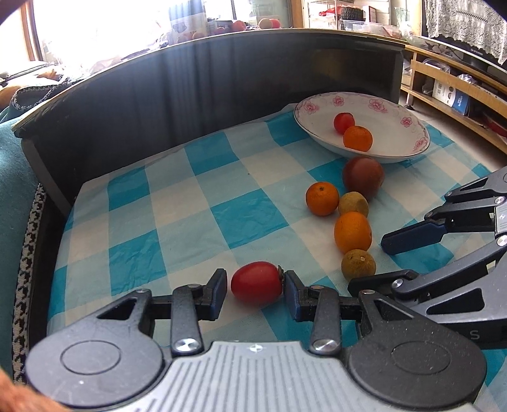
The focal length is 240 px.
Give the depth of the small orange at pixel [323, 196] relative to the camera.
Somewhere near 7.7 inches.

In the real world, how wide is the small orange at pixel [323, 196]?
Approximately 1.2 inches.

Depth of the brown fruit at pixel [363, 173] from the viewer?
Roughly 7.7 inches from the viewpoint.

Depth comparison between the dark red fruit at pixel [256, 284] and the plate: which is farther?
Probably the plate.

